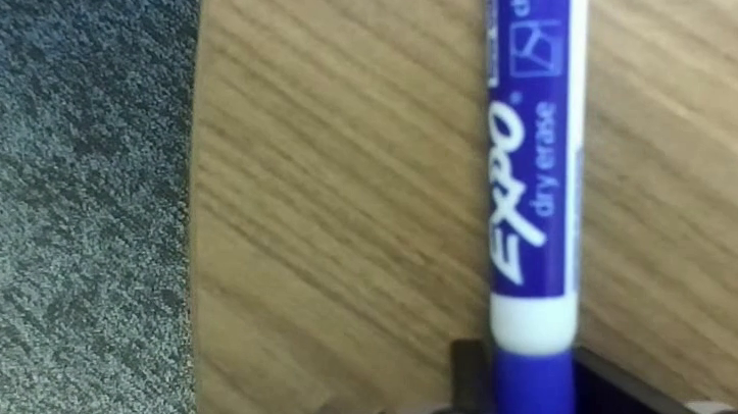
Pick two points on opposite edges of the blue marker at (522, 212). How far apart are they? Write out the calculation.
Physical size: about 1.8 cm
Edges: (490, 212), (580, 212)
Size in pixels = 580 - 490 = 90 px
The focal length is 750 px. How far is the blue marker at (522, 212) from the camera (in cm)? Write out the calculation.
Distance = focal length * physical size / size in pixels = 750 * 1.8 / 90 = 15.0 cm
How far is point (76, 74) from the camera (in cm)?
93.3
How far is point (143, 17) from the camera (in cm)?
89.7
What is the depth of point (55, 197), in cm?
98.6
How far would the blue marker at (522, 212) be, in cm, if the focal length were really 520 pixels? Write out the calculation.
Distance = focal length * physical size / size in pixels = 520 * 1.8 / 90 = 10.4 cm
